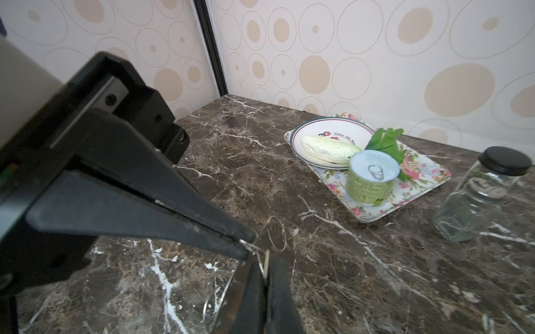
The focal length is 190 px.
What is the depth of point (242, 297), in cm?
6.9
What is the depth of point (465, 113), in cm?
40.7
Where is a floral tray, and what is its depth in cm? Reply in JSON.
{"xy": [428, 174], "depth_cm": 36.3}
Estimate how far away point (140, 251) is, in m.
0.326
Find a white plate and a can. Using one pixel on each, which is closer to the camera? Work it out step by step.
White plate: pixel (346, 130), depth ≈ 48.2 cm
Can: pixel (374, 168), depth ≈ 30.9 cm
Compare the depths: 30.9 < 48.2
Closer: can
